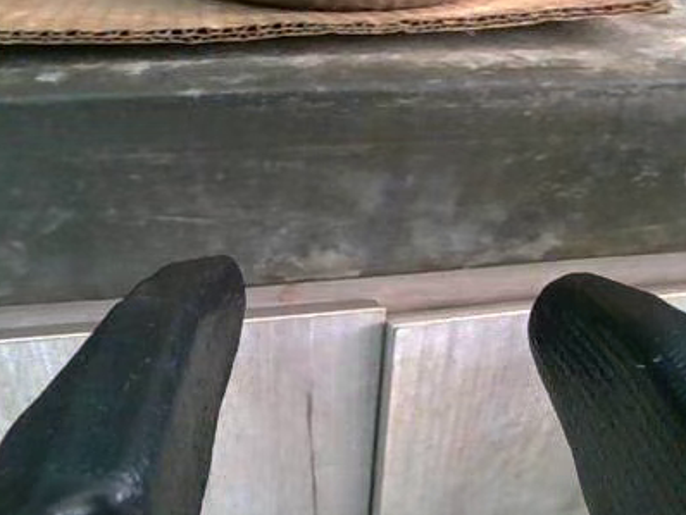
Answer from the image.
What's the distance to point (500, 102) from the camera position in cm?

23.0 cm

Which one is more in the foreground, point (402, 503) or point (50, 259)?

point (50, 259)

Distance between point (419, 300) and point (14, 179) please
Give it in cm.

15.0 cm

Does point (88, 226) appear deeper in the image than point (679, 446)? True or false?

true

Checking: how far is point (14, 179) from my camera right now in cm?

21.9 cm

